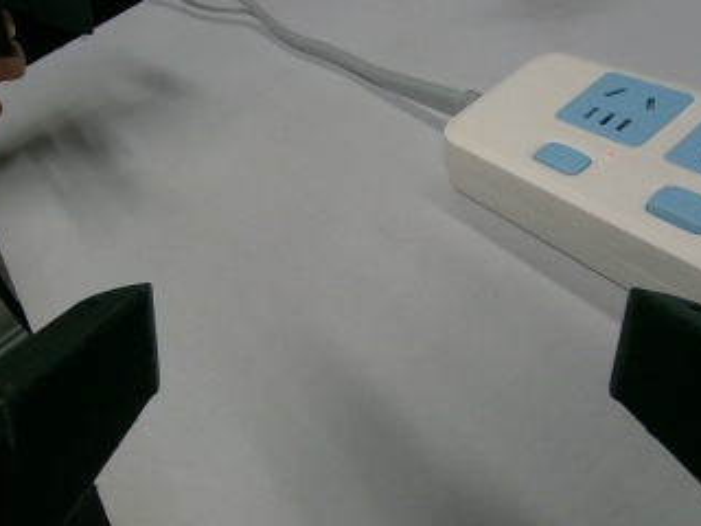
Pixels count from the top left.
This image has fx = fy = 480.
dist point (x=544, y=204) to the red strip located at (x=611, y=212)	no red strip visible
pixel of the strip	(x=638, y=165)
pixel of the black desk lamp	no black desk lamp visible
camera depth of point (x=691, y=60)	22.5 cm
